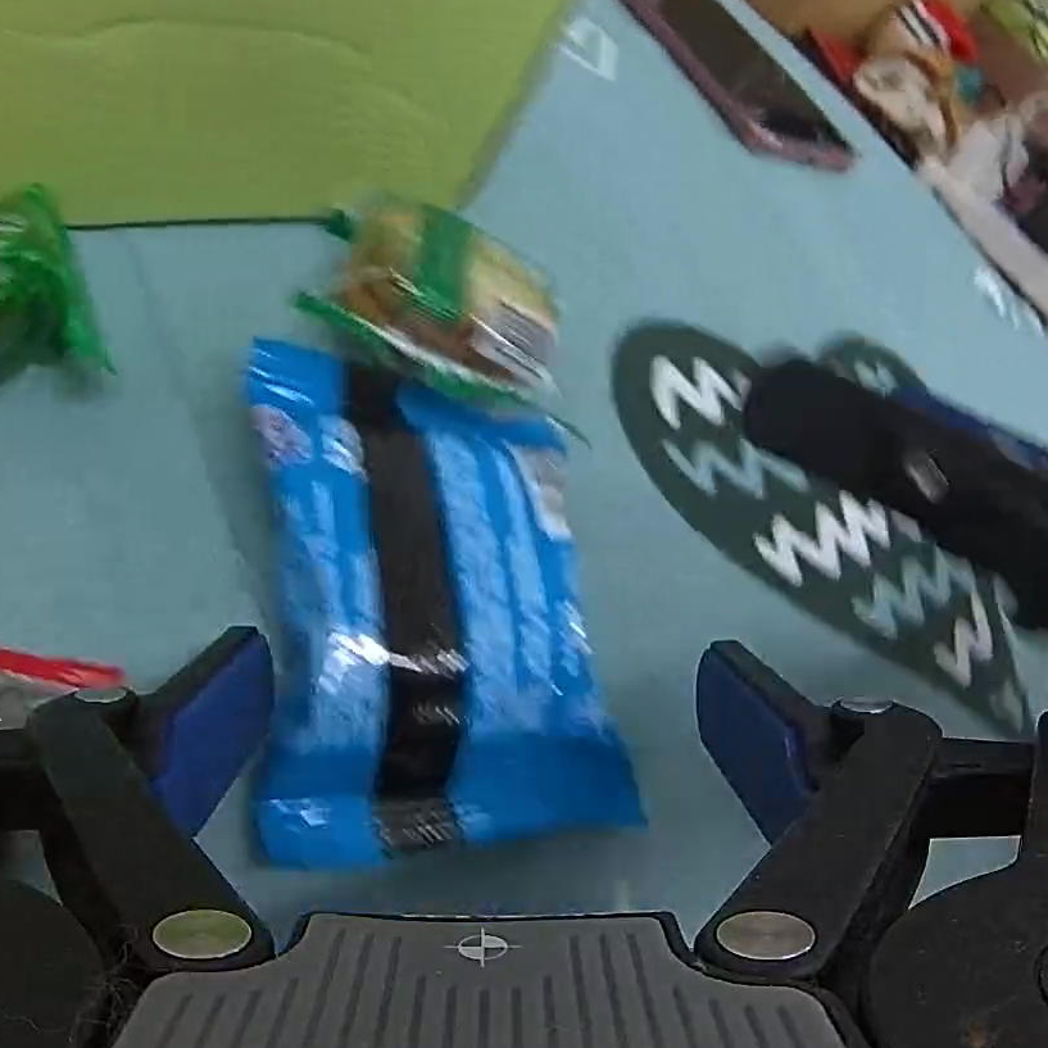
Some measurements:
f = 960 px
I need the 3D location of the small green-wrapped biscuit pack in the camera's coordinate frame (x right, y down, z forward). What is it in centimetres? [-1.0, -2.7, 19.1]
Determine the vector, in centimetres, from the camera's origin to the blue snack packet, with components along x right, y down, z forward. [-1.2, 2.9, 15.8]
